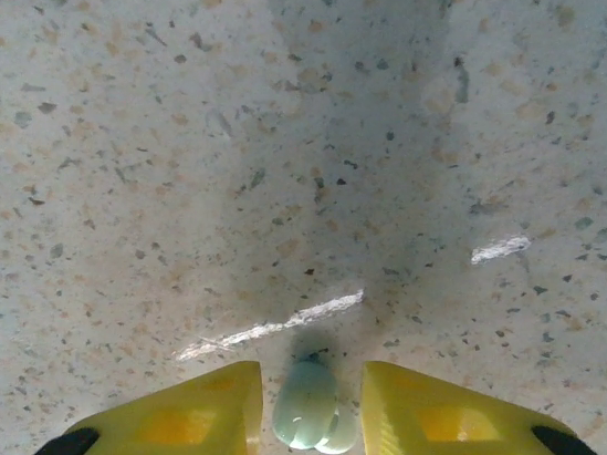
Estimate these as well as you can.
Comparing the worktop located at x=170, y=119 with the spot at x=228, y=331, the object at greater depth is the spot at x=228, y=331.
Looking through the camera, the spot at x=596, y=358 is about 9.7 centimetres away.
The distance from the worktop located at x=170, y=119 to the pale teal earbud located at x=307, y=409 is 6.8 centimetres.
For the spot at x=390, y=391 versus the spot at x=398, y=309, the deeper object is the spot at x=398, y=309.
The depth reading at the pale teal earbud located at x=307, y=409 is 9.6 centimetres.
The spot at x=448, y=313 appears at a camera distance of 9.7 centimetres.
